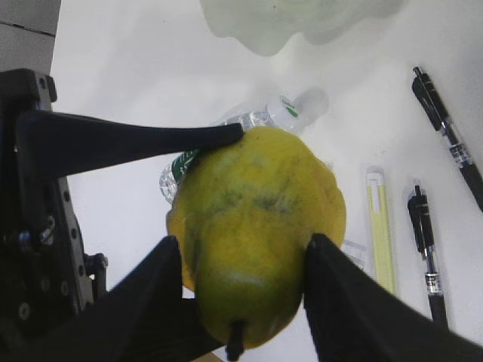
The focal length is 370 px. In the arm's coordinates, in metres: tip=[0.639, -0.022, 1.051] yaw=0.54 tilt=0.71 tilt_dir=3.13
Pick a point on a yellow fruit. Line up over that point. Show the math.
Yellow fruit: pixel (253, 199)
Going straight down, the gripper lands at: (239, 244)
Offset right in the image ≈ 0.008 m
Offset up in the image ≈ 0.016 m
Image right, in the arm's axes = (cos(yaw), sin(yaw)) = (cos(0.54), sin(0.54)) = (0.858, 0.514)
Image up, in the arm's axes = (-sin(yaw), cos(yaw)) = (-0.514, 0.858)
Move = offset right × image right + offset up × image up = 0.008 × (0.858, 0.514) + 0.016 × (-0.514, 0.858) = (-0.001, 0.018) m
Target = tip + move = (0.639, -0.022) + (-0.001, 0.018) = (0.638, -0.004) m
Distance to move = √((-0.001)² + 0.018²) = 0.018 m
Lined up before the move (within 0.02 m)? 0.018 < 0.02, so yes
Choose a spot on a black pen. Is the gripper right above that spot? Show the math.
Black pen: pixel (426, 94)
Going straight down, the gripper lands at: (239, 244)
Offset right in the image ≈ 0.014 m
Offset up in the image ≈ 0.071 m
Image right, in the arm's axes = (cos(yaw), sin(yaw)) = (cos(0.54), sin(0.54)) = (0.858, 0.514)
Image up, in the arm's axes = (-sin(yaw), cos(yaw)) = (-0.514, 0.858)
Move = offset right × image right + offset up × image up = 0.014 × (0.858, 0.514) + 0.071 × (-0.514, 0.858) = (-0.024, 0.068) m
Target = tip + move = (0.639, -0.022) + (-0.024, 0.068) = (0.615, 0.046) m
Distance to move = √((-0.024)² + 0.068²) = 0.072 m
Lined up (within 0.02 m)? 0.072 ≥ 0.02, so no
